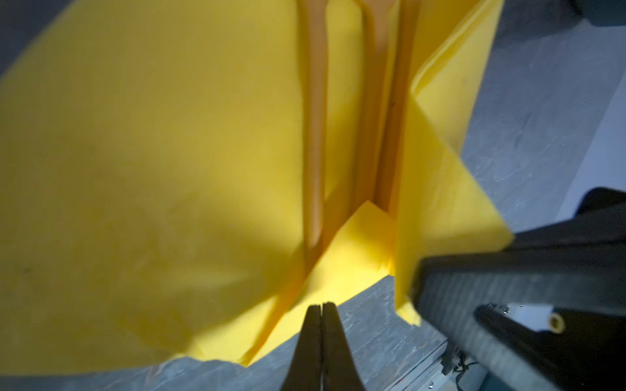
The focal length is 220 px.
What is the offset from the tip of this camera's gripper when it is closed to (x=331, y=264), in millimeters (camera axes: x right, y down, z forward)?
(8, -17, 17)

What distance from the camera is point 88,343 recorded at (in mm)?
71

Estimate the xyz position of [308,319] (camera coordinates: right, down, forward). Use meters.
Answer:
(-0.003, 0.043, 0.080)

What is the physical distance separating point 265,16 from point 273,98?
2.2 centimetres

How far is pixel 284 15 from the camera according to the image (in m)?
0.069

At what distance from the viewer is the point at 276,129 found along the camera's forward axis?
0.080 m

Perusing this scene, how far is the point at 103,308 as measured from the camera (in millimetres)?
69

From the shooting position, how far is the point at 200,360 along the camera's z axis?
0.318 feet

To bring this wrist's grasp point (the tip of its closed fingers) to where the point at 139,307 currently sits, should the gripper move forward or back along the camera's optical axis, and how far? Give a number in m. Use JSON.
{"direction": "back", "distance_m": 0.019}

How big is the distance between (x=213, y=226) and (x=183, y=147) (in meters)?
0.028

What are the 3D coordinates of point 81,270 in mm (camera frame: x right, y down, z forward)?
(-69, 21, 64)

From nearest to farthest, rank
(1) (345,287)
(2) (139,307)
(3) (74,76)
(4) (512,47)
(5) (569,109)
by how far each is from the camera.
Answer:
(3) (74,76) → (2) (139,307) → (1) (345,287) → (4) (512,47) → (5) (569,109)

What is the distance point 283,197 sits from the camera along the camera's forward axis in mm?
91

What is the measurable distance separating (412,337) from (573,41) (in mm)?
305

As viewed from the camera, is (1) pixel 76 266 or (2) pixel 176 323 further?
(2) pixel 176 323

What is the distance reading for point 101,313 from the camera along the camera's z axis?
0.070m

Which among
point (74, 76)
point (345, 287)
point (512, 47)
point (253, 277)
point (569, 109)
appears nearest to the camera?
point (74, 76)

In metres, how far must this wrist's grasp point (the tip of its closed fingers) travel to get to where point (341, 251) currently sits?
0.032

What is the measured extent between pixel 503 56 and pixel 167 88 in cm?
19.7

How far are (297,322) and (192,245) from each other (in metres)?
0.065

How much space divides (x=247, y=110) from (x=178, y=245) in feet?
0.163

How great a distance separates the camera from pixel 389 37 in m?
0.090

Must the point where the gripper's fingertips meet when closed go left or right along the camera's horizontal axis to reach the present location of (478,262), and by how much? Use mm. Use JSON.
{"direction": "right", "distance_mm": 44}

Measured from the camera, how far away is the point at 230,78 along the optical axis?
0.067 metres

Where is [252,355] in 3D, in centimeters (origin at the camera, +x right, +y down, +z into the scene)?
(-3.3, 7.8, 11.1)

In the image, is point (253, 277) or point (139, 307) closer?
point (139, 307)
